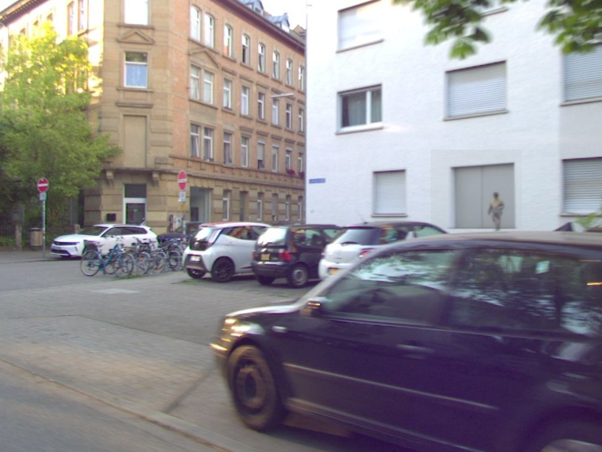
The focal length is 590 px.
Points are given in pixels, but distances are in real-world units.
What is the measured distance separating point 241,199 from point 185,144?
707cm

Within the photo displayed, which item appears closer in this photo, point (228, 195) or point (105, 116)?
point (105, 116)

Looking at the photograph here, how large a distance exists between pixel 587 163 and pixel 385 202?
6438 mm

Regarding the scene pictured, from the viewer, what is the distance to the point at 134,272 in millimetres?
17816

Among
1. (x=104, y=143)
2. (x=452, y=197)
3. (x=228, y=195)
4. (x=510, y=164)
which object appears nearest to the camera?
(x=510, y=164)

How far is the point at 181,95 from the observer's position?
3396cm

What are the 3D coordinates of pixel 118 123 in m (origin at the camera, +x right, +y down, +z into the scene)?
(-9.66, -5.36, 32.56)

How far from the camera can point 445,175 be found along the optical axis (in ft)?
55.8

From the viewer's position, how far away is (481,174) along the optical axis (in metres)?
16.2

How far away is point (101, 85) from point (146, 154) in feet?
13.8

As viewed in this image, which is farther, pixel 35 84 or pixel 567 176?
pixel 35 84

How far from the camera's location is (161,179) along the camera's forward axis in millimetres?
32830

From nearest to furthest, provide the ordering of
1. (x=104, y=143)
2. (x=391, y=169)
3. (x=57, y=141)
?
(x=391, y=169), (x=57, y=141), (x=104, y=143)

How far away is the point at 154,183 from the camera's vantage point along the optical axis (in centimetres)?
3247

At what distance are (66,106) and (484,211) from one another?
70.4 ft

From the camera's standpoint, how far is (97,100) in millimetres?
32709

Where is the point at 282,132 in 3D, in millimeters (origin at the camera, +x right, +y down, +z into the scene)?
(-1342, -6897, 44854)

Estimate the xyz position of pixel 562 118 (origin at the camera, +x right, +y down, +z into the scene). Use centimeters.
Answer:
(664, -265, 1443)

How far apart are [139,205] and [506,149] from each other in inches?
893

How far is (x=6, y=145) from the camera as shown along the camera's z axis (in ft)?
88.7

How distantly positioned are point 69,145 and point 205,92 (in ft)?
34.4

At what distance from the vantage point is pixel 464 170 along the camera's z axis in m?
16.7

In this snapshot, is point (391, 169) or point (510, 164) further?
point (391, 169)
